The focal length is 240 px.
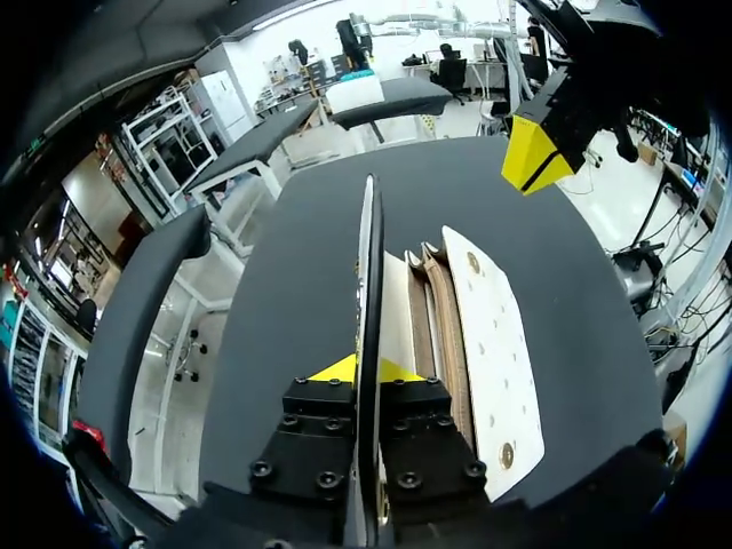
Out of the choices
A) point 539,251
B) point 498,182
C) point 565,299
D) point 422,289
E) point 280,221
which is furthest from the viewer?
point 280,221

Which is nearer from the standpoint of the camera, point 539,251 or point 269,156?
point 539,251

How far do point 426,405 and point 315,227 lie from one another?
466 mm

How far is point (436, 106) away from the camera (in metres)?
1.12

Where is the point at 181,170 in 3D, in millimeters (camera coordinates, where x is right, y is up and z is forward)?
(-2740, 1502, 2590)

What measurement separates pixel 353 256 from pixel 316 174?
0.40 m

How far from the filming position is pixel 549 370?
21.1cm

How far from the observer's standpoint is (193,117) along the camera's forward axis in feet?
8.36

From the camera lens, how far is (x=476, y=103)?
3198mm

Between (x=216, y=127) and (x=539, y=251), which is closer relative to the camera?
(x=539, y=251)

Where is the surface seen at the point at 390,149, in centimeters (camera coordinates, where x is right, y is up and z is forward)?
(7.5, 36.9, 66.0)

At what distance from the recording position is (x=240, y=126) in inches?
143.23

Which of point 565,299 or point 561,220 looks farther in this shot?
point 561,220

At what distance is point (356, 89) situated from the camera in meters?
1.16

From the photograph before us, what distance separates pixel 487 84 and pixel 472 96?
1.443ft

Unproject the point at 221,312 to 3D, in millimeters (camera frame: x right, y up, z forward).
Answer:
(-1066, -301, 1546)

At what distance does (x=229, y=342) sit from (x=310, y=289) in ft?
0.59

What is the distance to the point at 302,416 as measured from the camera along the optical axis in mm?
74

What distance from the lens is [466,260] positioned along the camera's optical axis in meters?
0.17

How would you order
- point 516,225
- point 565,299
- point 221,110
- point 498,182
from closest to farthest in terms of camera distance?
point 565,299 < point 516,225 < point 498,182 < point 221,110

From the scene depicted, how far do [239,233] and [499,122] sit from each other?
2.66m

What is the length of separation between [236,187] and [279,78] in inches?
107.22

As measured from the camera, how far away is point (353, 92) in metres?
1.16
